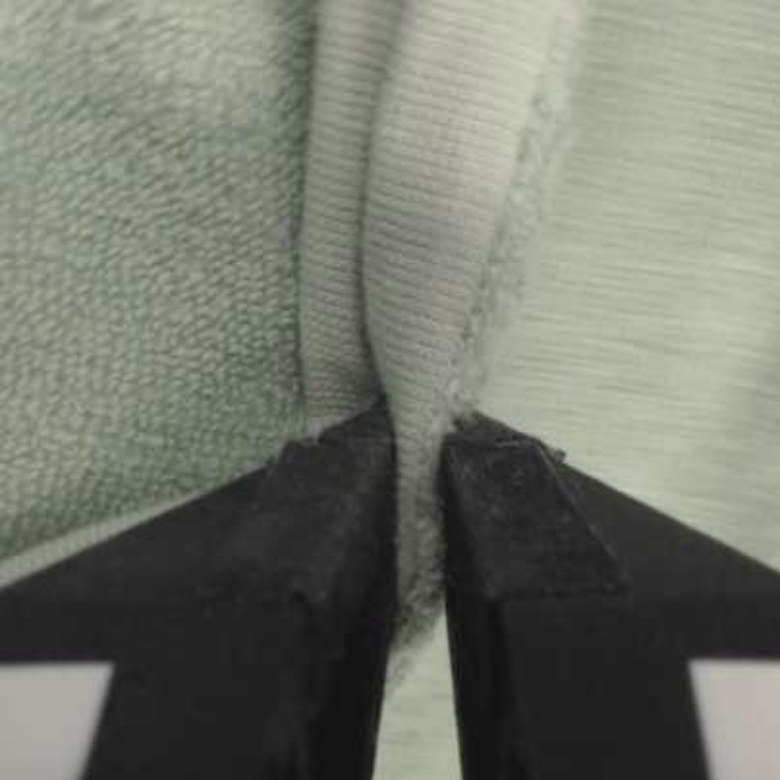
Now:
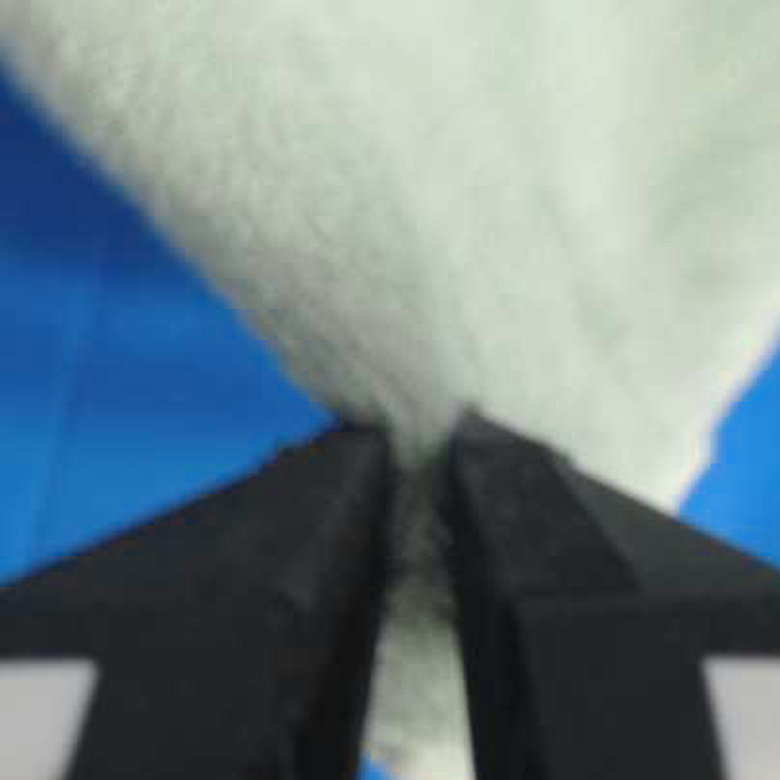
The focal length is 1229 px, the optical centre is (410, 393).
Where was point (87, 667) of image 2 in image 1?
on the gripper
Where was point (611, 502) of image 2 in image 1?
on the gripper
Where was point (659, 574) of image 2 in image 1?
on the gripper
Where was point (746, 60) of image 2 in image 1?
out of view
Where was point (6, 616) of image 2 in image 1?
on the gripper
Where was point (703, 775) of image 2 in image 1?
on the gripper
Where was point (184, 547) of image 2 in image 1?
on the gripper
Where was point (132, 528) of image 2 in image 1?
on the gripper
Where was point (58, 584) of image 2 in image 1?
on the gripper
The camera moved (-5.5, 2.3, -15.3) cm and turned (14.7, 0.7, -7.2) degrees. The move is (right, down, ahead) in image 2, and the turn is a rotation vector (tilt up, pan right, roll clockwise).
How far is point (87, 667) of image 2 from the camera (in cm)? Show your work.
In image 1: it moves with the camera, so can't triangulate
Depth by eye ≈ 9.0 cm
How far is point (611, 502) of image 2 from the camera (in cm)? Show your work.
In image 1: it moves with the camera, so can't triangulate
Depth by eye ≈ 12.3 cm
